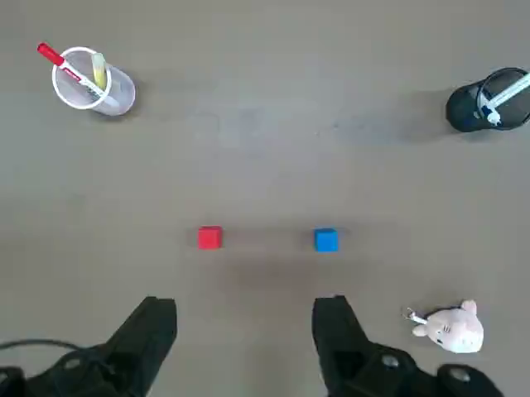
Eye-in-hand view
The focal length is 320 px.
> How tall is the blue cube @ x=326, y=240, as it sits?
I'd say 0.04 m.
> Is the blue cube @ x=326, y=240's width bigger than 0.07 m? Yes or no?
No.
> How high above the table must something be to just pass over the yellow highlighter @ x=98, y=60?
It reaches 0.11 m.
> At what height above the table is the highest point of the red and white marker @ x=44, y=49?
Its top is 0.12 m up.
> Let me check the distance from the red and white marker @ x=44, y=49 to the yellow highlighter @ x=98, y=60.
Straight line: 0.07 m.
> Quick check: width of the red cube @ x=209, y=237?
Best guess: 0.04 m.
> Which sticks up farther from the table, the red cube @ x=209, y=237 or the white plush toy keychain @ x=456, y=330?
It's the white plush toy keychain.
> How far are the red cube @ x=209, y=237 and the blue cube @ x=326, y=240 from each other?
Somewhere around 0.21 m.
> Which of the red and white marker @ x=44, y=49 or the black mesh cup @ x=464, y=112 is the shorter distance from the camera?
I'd say the red and white marker.
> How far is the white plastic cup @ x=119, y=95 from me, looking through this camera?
The depth is 0.52 m.
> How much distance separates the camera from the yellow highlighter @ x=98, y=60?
I'd say 0.47 m.
